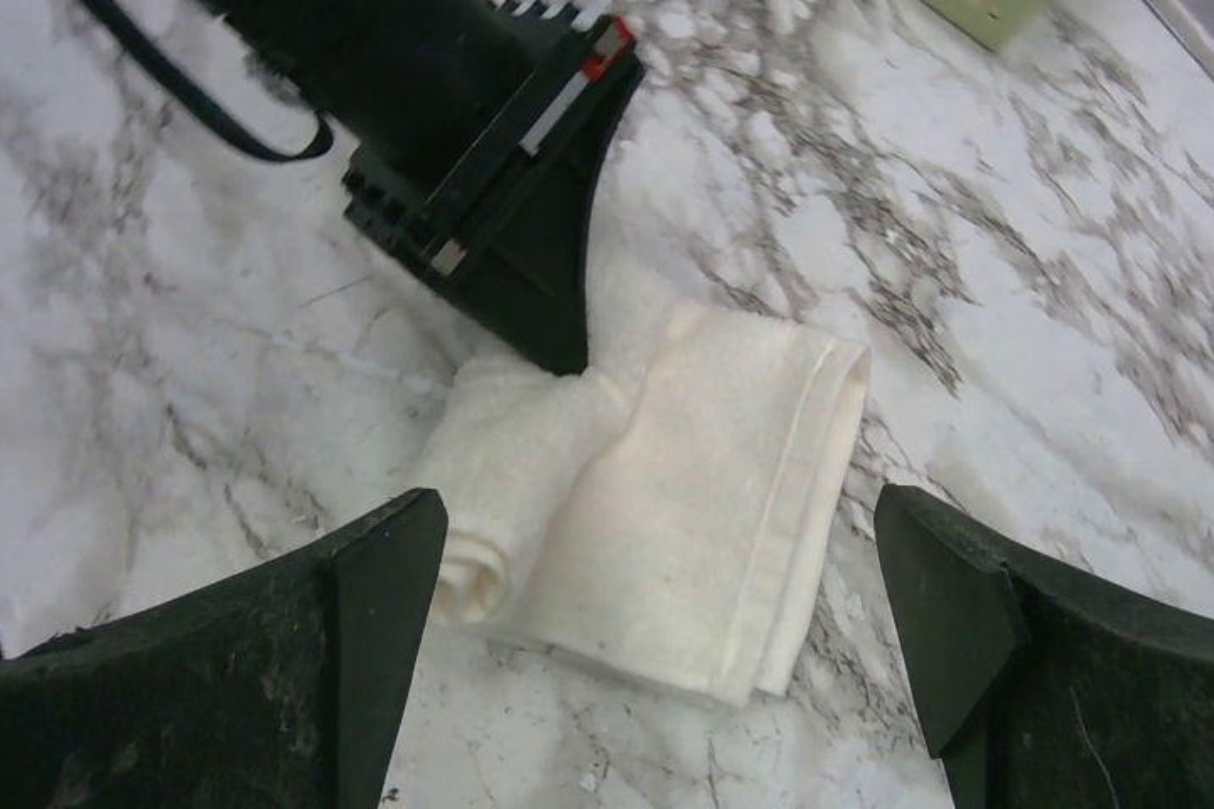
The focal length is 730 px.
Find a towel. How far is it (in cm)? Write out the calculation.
Location: (638, 479)
Edge pixels: (446, 409), (828, 526)
Span in pixels = √((828 − 446)² + (526 − 409)²) = 400 px
True span ≈ 15.0 cm
Distance from the camera = focal length × true span ÷ span in pixels = 730 × 15.0 ÷ 400 = 27.4 cm
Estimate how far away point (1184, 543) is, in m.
0.345
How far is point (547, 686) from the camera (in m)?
0.266
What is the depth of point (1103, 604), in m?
0.084
